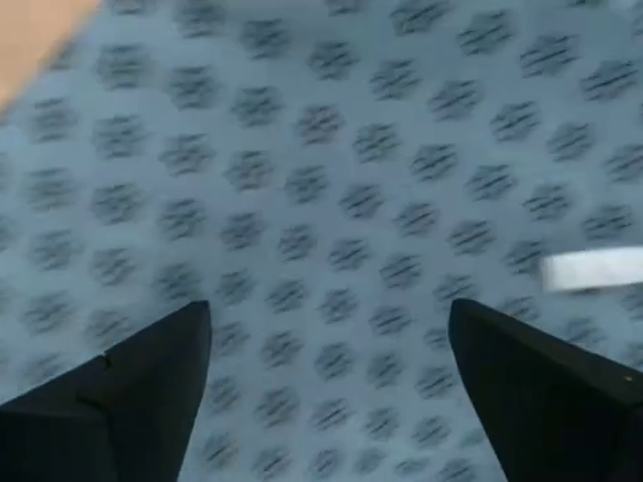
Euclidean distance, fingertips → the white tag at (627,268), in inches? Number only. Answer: 4
